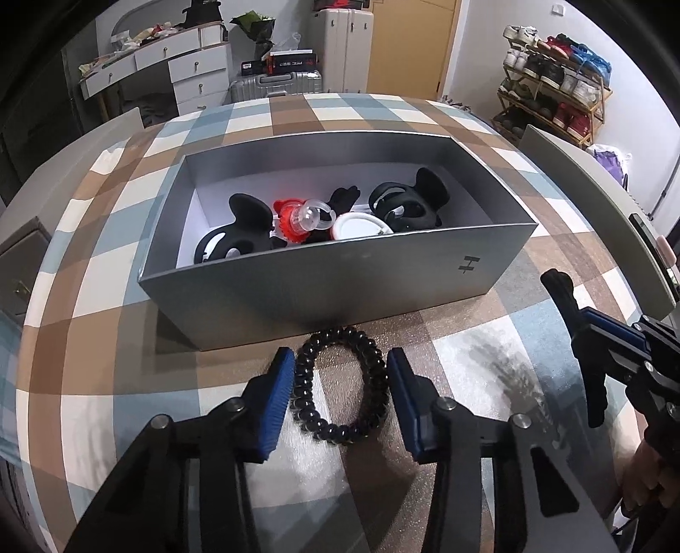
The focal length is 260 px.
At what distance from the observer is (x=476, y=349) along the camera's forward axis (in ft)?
0.44

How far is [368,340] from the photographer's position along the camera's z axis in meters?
0.13

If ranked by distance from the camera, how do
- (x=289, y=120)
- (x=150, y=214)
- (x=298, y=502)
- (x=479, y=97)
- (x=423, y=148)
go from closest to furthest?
(x=298, y=502) → (x=423, y=148) → (x=150, y=214) → (x=289, y=120) → (x=479, y=97)

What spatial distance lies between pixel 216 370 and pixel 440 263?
120mm

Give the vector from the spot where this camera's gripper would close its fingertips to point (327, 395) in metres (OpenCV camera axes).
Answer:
(-0.006, 0.015, -0.013)

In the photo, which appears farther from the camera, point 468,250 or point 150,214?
point 150,214

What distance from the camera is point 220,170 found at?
0.14 m

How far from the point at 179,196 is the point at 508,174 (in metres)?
0.36

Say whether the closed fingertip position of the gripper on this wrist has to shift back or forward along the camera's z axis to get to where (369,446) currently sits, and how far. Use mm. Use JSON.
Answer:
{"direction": "back", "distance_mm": 26}

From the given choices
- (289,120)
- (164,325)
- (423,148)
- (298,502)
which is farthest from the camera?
(289,120)

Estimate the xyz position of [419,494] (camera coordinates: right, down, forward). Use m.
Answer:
(0.037, 0.095, 0.091)

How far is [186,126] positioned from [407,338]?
17.26 inches

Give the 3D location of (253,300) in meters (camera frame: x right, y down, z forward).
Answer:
(-0.034, 0.004, 0.098)

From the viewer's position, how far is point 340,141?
0.472 feet

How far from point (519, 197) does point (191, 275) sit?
1.044 ft

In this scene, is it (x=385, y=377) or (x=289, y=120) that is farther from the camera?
(x=289, y=120)

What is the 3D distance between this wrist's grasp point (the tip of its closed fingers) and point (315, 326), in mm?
21

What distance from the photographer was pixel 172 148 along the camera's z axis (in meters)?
0.26

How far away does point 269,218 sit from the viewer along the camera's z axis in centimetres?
12.9

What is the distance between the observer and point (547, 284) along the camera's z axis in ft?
0.31

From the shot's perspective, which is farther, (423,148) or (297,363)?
(423,148)

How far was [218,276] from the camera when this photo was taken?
8.2 centimetres

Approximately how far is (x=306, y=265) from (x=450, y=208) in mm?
129

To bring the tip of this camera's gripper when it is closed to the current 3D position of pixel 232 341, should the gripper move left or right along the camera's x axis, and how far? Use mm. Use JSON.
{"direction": "left", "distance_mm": 54}

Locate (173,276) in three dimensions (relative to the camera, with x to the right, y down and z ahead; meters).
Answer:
(-0.056, -0.005, 0.075)

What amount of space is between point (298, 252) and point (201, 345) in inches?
3.04

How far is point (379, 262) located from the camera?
98mm
